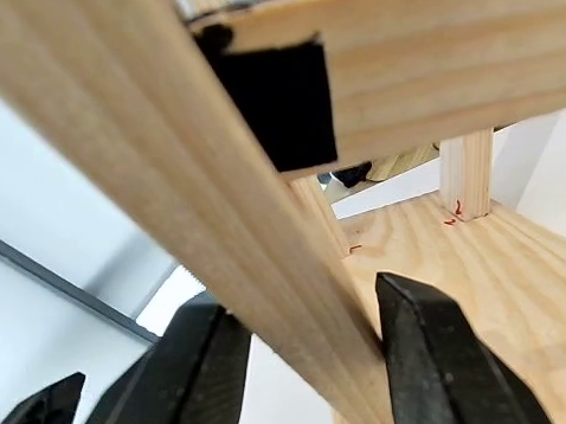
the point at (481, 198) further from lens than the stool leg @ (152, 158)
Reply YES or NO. YES.
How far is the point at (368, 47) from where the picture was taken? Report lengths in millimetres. 55 mm.
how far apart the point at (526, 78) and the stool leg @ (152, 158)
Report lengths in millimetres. 59 mm.
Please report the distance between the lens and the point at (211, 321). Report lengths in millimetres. 67 mm.
